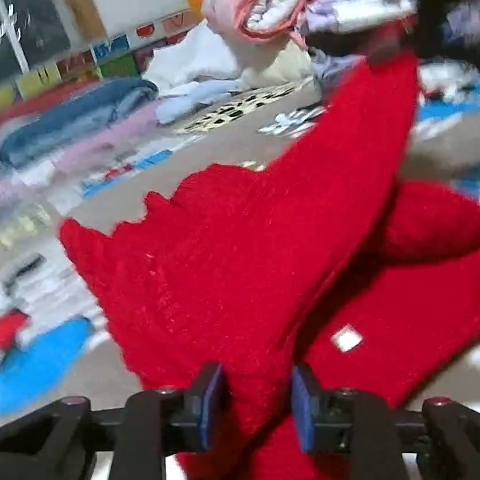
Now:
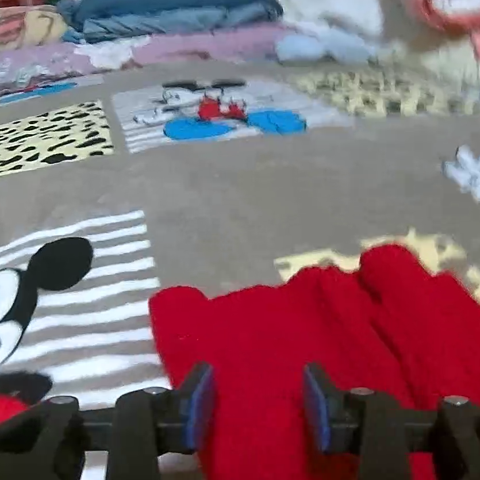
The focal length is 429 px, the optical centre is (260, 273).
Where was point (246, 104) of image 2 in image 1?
[136, 161]
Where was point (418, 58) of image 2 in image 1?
[263, 73]
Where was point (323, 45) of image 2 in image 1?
[192, 97]
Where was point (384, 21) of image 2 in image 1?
[235, 57]
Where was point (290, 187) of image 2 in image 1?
[154, 185]
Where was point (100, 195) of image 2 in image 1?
[46, 240]
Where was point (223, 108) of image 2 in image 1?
[121, 170]
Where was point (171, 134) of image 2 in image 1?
[86, 197]
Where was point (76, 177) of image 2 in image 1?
[32, 241]
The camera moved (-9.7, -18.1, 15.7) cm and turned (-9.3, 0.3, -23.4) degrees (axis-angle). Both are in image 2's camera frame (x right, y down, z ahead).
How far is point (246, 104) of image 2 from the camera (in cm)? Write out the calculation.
Match in image 1: (136, 161)
Lens distortion: too large to triangulate
Depth ≈ 60.7 cm
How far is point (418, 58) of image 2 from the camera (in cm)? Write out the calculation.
Match in image 1: (263, 73)
Lens distortion: too large to triangulate
Depth ≈ 82.3 cm
